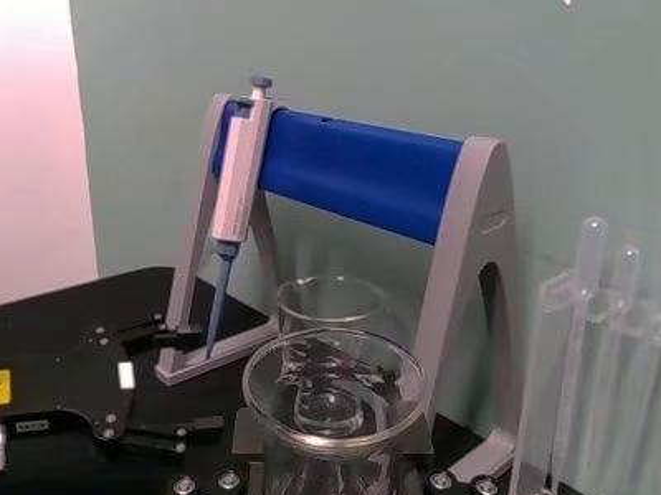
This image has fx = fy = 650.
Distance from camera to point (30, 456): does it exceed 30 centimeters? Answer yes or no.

yes

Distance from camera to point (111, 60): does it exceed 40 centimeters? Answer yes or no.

yes

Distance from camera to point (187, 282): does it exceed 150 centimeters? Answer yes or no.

no

